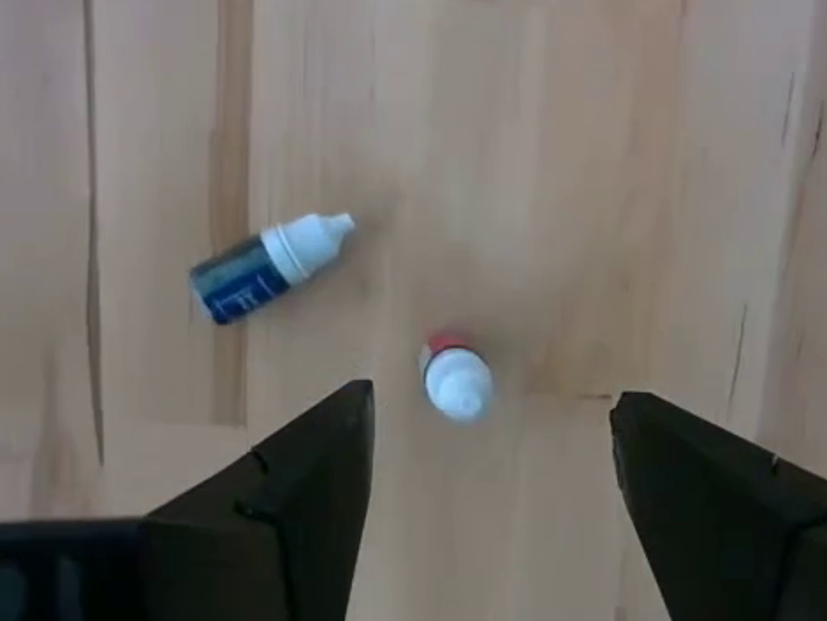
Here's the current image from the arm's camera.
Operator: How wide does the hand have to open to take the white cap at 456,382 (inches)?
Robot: approx. 0.8 in
